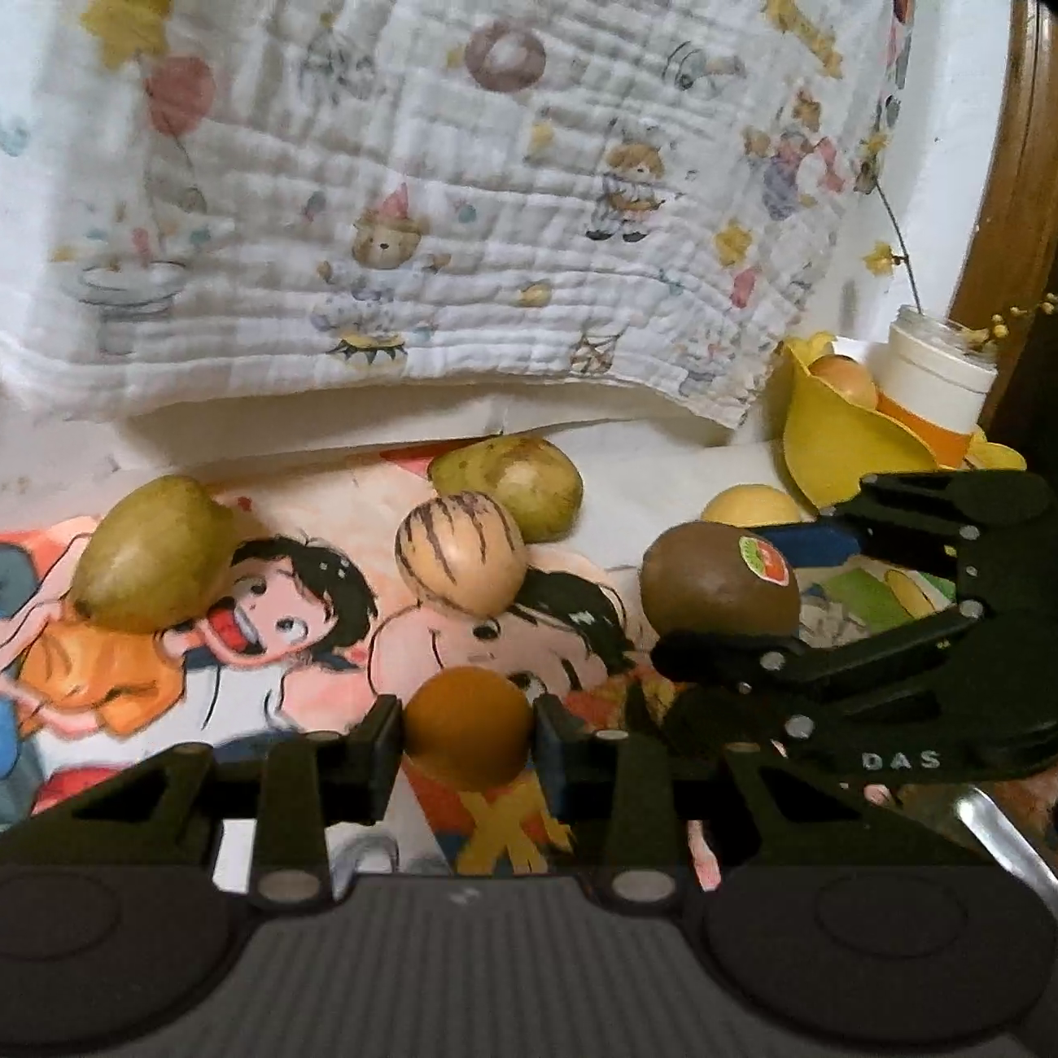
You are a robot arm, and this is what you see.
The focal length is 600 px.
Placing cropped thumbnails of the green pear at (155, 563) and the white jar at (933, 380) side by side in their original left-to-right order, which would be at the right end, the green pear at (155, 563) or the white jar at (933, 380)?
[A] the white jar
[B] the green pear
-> [A] the white jar
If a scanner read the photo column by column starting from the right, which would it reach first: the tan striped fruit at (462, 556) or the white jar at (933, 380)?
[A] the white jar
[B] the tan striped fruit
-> [A] the white jar
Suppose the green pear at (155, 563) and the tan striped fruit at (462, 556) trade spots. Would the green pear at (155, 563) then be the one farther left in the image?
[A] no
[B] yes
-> [A] no
